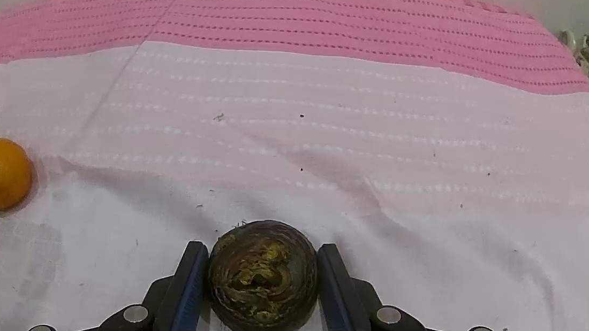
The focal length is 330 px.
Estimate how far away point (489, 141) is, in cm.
17.2
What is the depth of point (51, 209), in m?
0.137
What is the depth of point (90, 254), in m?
0.124
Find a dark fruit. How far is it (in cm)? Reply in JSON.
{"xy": [263, 274], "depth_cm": 9.8}
